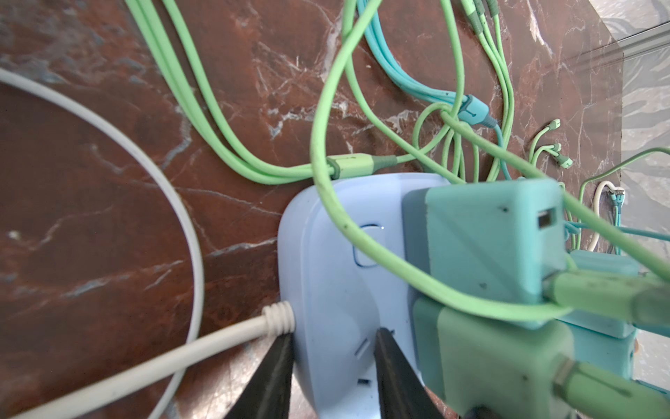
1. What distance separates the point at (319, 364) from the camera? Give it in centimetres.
Somewhere near 8.2 cm.
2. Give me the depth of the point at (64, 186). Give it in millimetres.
The depth is 71 mm.
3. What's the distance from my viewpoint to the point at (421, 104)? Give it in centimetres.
I'd estimate 15.5 cm.
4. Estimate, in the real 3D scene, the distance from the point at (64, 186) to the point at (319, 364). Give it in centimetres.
It comes to 9.7 cm.
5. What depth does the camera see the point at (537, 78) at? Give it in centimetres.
25.3 cm from the camera.
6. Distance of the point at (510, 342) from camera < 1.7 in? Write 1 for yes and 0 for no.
0
